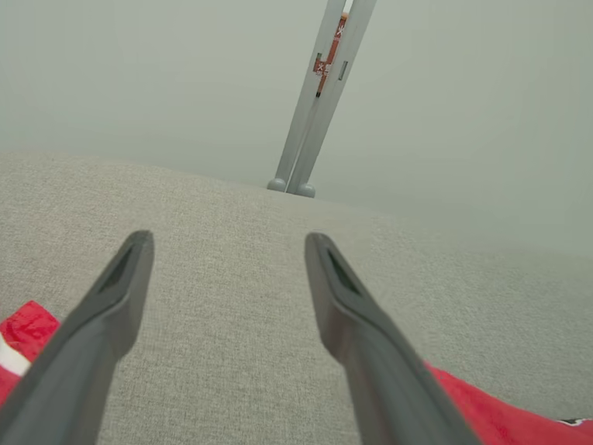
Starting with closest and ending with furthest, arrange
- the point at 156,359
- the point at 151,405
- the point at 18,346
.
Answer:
the point at 18,346 → the point at 151,405 → the point at 156,359

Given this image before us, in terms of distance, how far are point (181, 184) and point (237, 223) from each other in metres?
0.104

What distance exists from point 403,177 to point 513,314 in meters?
0.520

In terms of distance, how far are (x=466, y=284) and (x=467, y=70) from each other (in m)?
0.520

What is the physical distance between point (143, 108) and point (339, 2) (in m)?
0.405

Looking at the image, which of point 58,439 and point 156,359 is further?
point 156,359

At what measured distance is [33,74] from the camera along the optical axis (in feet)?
2.076

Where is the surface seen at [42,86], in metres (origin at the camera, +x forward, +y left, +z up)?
(0.647, 0.486, 0.266)

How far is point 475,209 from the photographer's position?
0.971 meters

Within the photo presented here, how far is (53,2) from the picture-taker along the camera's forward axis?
1.912ft

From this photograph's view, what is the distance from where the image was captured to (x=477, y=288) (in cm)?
43.1

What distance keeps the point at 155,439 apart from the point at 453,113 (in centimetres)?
81.1

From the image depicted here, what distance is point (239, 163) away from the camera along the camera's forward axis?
81.2 cm

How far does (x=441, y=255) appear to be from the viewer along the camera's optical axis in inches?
18.65

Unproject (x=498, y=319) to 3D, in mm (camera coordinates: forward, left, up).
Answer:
(395, -185, -91)

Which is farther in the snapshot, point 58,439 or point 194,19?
point 194,19

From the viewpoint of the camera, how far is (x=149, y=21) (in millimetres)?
634

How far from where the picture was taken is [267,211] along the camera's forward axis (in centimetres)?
44.2

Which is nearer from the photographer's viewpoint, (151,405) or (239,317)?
(151,405)

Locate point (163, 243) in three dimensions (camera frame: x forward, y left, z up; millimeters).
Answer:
(331, 120, -19)

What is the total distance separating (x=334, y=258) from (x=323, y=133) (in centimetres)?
74.3

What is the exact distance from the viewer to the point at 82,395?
58mm

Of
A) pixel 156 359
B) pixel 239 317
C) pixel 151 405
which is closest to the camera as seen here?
pixel 151 405
